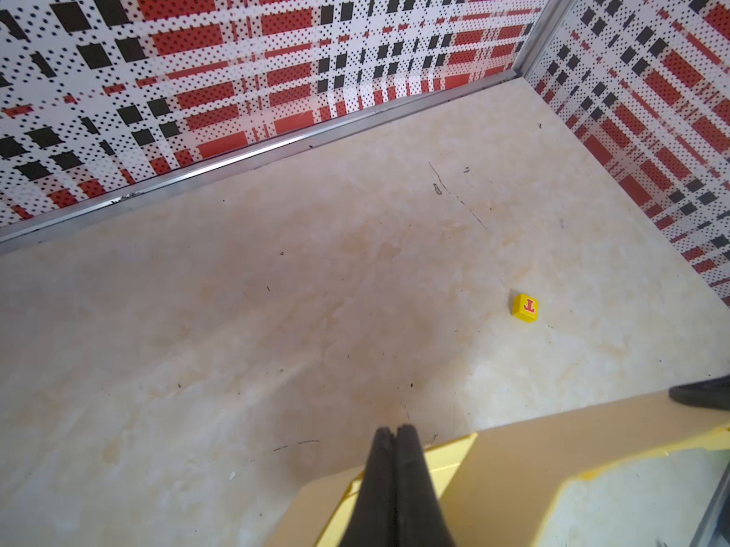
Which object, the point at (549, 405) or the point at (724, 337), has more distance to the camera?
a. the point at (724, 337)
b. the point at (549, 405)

a

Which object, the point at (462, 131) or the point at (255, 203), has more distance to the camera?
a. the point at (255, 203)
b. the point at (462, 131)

b

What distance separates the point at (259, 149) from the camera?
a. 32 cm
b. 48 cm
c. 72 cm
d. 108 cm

b

